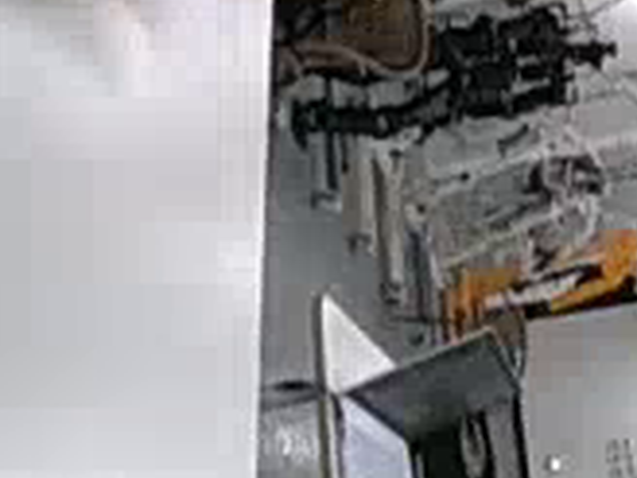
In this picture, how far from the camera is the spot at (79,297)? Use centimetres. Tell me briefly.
It's about 45.5 cm away.
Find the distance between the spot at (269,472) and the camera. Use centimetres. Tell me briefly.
The spot at (269,472) sits about 293.9 cm away.
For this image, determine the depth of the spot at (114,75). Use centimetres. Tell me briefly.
Looks like 53.4 cm.
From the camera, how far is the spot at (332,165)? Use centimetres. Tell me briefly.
376.6 cm from the camera.
